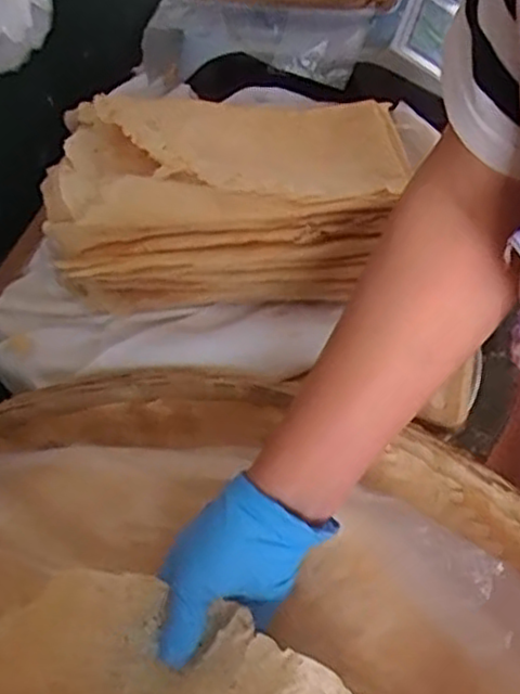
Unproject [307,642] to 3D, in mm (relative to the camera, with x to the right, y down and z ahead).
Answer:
(31, 187, 498)

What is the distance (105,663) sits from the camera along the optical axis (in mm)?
482

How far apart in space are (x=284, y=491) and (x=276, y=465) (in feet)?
0.05

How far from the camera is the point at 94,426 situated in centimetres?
62.1

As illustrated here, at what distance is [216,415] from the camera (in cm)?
61.2

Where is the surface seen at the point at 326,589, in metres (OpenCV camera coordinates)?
(0.044, 0.158, 0.510)

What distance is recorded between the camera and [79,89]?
1.00m

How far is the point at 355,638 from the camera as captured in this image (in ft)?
1.63

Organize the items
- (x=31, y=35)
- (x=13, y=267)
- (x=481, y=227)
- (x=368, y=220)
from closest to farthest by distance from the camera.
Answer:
(x=481, y=227)
(x=368, y=220)
(x=31, y=35)
(x=13, y=267)

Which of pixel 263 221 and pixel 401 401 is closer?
pixel 401 401

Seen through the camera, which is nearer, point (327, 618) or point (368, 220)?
point (327, 618)

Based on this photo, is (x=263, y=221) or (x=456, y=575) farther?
(x=263, y=221)

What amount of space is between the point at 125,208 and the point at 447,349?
0.28 meters

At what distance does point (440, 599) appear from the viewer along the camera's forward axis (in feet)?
1.52

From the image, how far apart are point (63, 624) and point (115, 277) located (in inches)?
9.81

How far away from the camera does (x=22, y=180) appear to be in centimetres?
87.6

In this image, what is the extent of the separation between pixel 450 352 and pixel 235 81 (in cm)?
49.5

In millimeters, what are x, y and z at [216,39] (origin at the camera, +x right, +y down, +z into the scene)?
(-46, -323, 770)

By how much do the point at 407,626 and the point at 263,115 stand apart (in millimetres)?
475

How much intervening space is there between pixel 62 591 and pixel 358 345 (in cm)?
24.2

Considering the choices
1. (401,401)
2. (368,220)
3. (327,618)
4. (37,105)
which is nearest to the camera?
(401,401)

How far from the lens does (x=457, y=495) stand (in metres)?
0.55

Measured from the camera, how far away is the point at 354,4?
727mm
